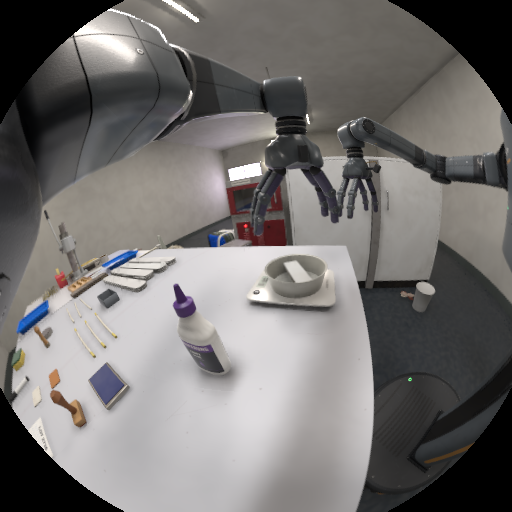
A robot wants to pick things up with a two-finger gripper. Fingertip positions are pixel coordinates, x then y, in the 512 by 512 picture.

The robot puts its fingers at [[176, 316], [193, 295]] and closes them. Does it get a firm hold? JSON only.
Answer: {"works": true}

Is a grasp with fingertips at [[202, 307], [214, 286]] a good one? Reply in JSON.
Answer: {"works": false, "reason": "misses"}

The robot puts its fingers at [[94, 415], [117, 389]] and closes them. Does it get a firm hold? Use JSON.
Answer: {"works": false, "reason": "finger_hits_object"}

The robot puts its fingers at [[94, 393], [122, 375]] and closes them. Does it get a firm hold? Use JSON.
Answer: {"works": true}

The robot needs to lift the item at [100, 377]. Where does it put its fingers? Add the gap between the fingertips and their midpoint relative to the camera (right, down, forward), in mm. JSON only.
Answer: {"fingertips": [[96, 397], [120, 372]], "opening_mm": 90, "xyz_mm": [-299, 260, 186]}

